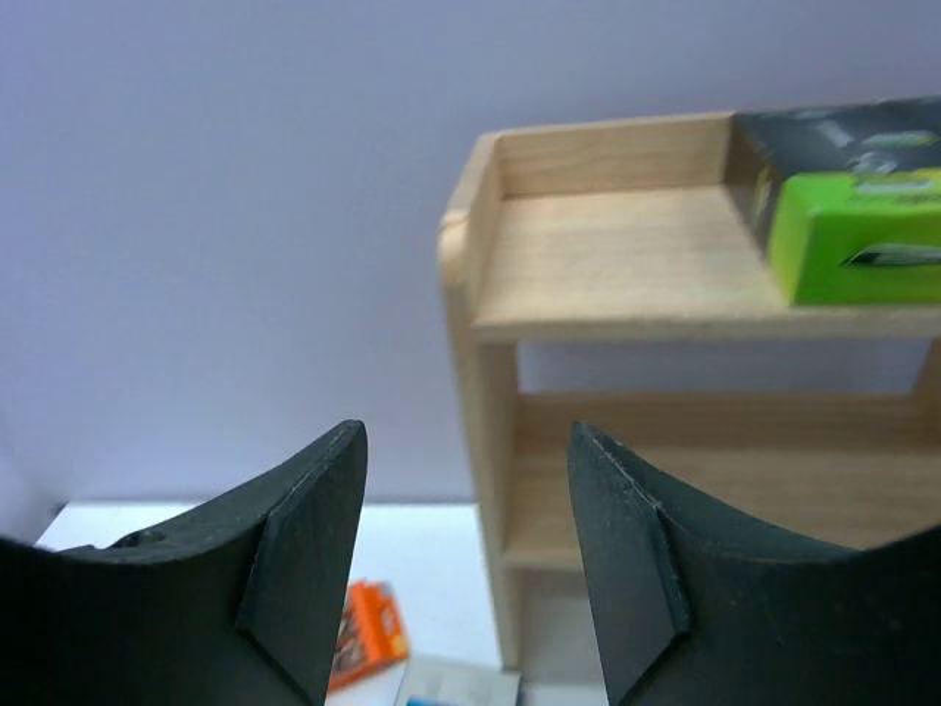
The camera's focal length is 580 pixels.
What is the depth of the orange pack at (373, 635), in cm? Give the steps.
Actual size ≈ 9.8 cm
Opposite edges: (367, 675), (382, 584)
Size in the image = √((382 − 367)² + (675 − 584)²) = 92 px
Distance from the camera = focal length × actual size ÷ size in the image = 580 × 9.8 ÷ 92 = 61.8 cm
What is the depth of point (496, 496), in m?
0.422
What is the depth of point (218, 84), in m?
0.473
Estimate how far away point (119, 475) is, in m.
0.801
